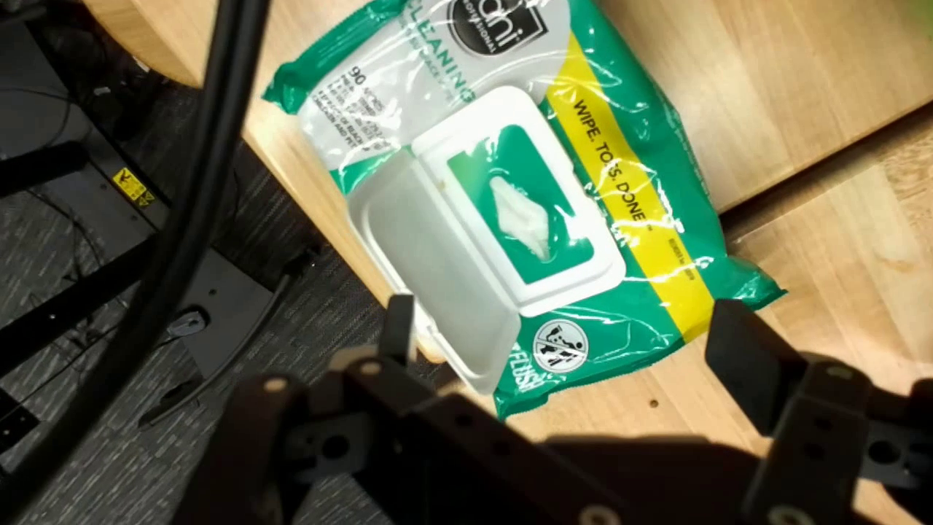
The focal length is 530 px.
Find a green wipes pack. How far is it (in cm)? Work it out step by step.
Position in the image: (490, 121)
Opposite edges: (382, 271), (662, 94)
Apparent size = √((662 - 382)² + (271 - 94)²) = 331 px
Physical size ≈ 14.1 cm
Distance from the camera = focal length · physical size / apparent size = 530 · 14.1 / 331 = 22.6 cm
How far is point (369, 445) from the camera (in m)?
0.12
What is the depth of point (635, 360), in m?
0.29
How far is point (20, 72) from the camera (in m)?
1.19
